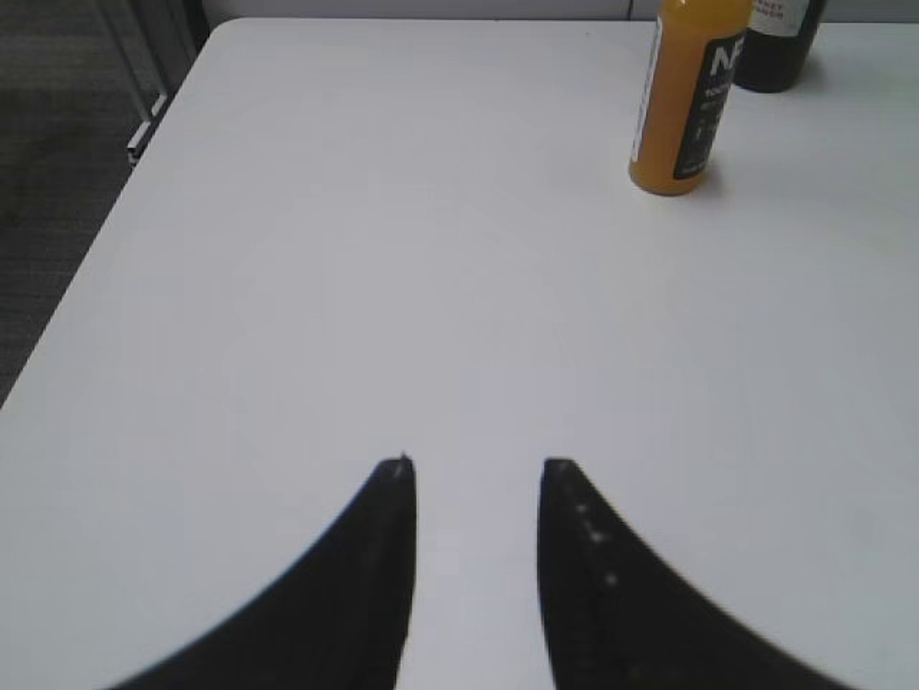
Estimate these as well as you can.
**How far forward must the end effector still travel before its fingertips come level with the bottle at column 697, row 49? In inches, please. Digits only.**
12

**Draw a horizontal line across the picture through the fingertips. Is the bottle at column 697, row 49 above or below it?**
above

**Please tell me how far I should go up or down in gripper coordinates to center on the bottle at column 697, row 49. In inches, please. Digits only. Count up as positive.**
3

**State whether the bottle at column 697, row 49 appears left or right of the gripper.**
right

